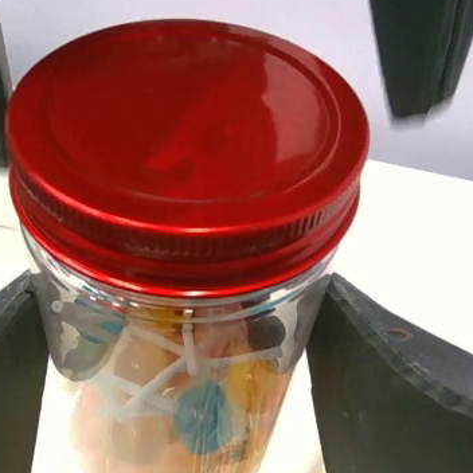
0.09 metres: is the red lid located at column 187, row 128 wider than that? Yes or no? No.
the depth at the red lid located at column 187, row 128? About 0.096 metres.
